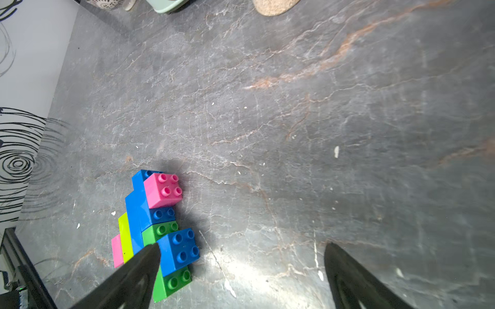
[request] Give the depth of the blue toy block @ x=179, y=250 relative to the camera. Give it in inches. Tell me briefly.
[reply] The depth is 6.7 in.
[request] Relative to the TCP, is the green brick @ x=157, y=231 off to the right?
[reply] no
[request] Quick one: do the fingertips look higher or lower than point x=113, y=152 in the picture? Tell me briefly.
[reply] In the picture, the fingertips appear lower than point x=113, y=152.
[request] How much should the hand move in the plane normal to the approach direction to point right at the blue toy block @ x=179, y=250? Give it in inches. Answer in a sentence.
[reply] The gripper should go 2.5 in to the left and 2.7 in down.
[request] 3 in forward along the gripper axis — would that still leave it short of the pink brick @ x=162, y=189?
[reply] yes
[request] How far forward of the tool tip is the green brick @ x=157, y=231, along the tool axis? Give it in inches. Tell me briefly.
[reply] 2.6 in in the pointing direction.
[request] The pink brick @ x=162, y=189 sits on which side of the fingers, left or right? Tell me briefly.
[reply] Left!
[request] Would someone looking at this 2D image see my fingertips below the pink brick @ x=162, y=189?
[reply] Yes.
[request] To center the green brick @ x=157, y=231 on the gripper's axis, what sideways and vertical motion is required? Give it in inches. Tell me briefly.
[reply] You'd move 3.6 in to the left and 2.4 in down.
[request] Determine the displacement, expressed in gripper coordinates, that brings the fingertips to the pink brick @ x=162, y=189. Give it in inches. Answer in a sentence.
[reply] The gripper should go 3.5 in to the left, 1.1 in down and 3.5 in forward.
